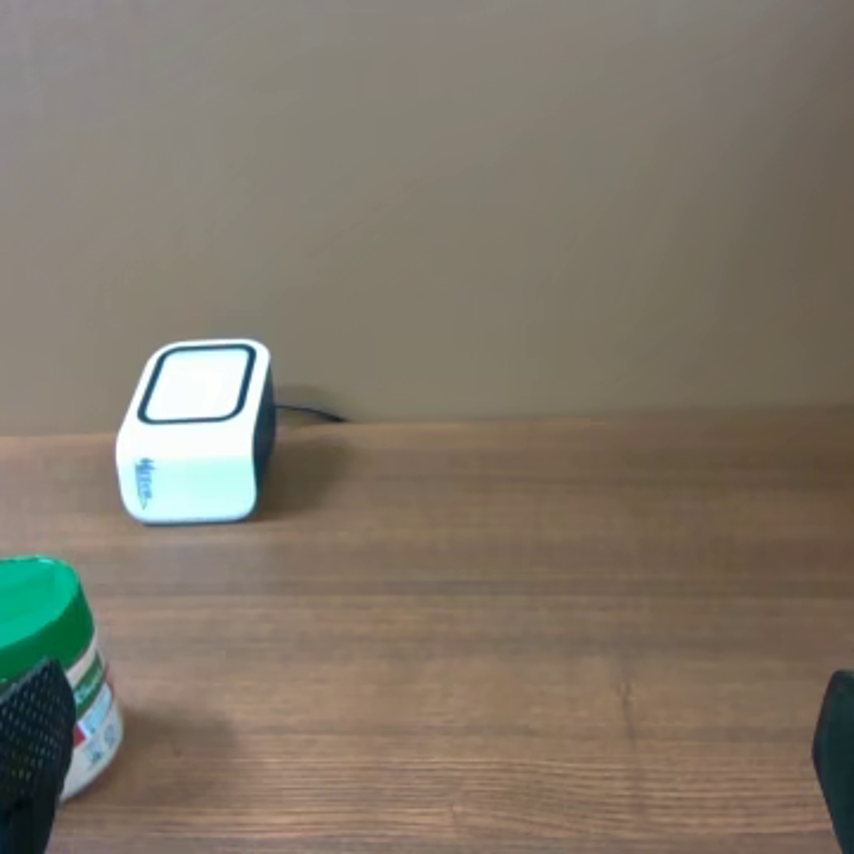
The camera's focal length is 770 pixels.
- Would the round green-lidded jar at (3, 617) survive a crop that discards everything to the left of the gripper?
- No.
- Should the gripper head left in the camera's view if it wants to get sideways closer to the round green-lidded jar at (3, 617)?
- Yes.
